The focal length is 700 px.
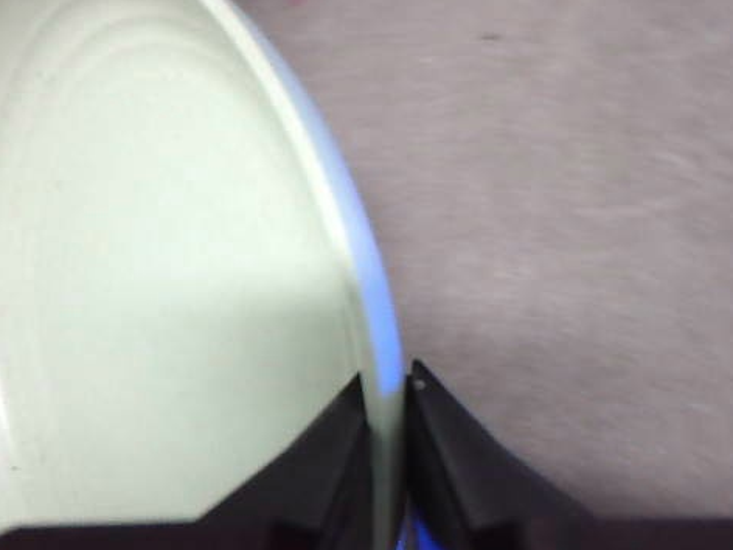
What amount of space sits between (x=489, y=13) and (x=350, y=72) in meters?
0.08

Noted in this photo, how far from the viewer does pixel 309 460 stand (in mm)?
94

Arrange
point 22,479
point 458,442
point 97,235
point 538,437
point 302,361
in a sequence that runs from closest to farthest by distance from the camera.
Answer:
1. point 458,442
2. point 302,361
3. point 97,235
4. point 22,479
5. point 538,437

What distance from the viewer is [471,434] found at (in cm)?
10.1

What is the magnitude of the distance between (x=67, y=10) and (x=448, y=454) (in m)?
0.16

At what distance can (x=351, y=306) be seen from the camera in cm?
11.1

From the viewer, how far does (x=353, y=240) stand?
0.363 ft

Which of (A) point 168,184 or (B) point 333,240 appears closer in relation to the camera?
(B) point 333,240

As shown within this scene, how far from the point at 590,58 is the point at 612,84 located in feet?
0.06

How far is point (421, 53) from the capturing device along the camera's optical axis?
348mm

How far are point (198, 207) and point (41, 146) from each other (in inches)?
2.92

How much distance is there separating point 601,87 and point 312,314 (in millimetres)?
202

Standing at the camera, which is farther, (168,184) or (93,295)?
(93,295)

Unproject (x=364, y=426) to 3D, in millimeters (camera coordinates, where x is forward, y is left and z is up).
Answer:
(105, 0, -22)

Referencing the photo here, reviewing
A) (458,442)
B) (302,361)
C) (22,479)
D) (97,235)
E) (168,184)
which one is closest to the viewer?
(458,442)

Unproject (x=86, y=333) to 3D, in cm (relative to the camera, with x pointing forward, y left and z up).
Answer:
(21.8, 8.4, -1.7)

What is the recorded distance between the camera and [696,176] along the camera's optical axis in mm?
263

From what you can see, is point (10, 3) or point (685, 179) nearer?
point (10, 3)

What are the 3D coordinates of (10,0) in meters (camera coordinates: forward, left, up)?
(0.190, 0.095, 0.073)

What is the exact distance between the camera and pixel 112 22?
0.18 metres

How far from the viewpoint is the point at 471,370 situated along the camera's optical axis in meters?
0.28

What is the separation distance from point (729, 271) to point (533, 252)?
72mm

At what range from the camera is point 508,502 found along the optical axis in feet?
0.27
